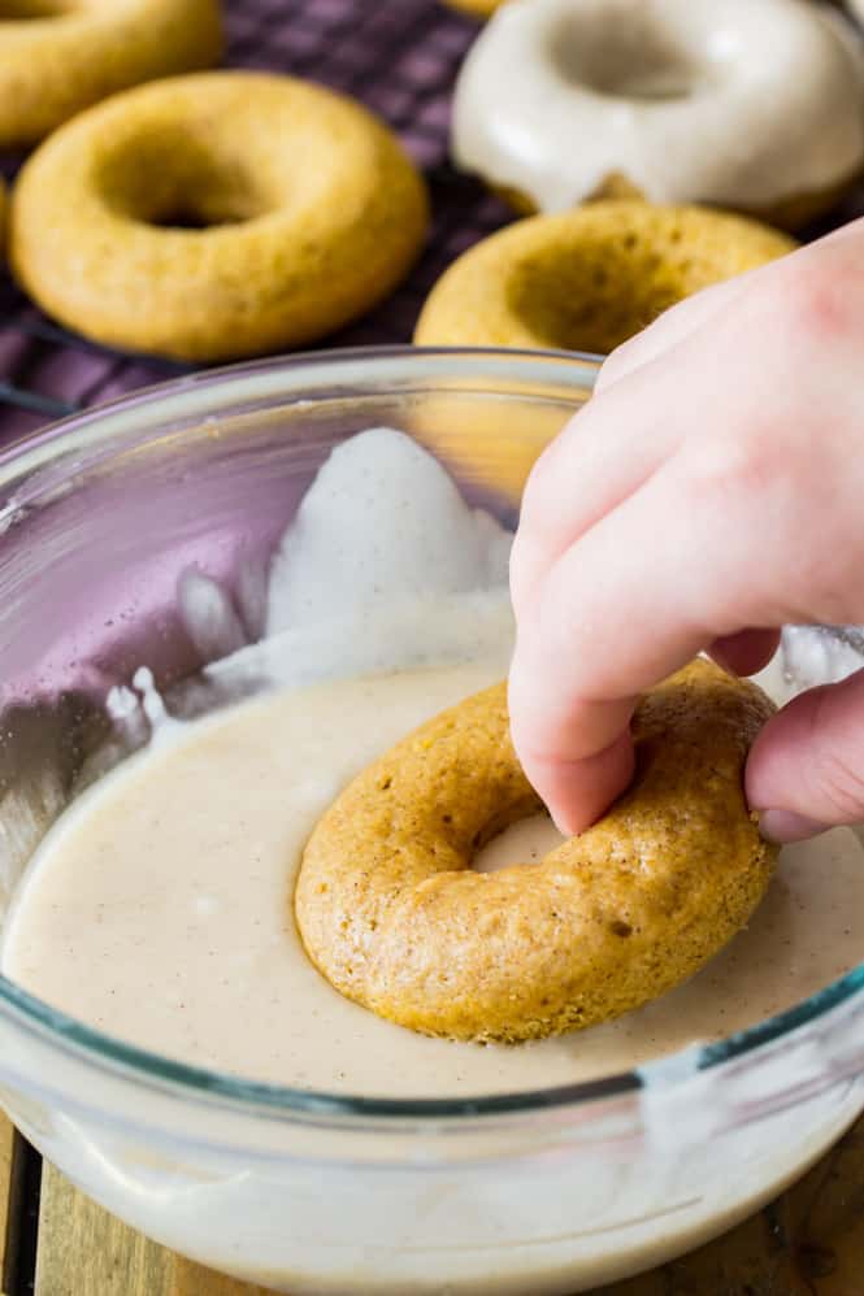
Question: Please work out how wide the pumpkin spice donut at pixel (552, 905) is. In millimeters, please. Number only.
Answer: 73

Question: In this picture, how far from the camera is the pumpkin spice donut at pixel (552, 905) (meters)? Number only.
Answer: 0.412

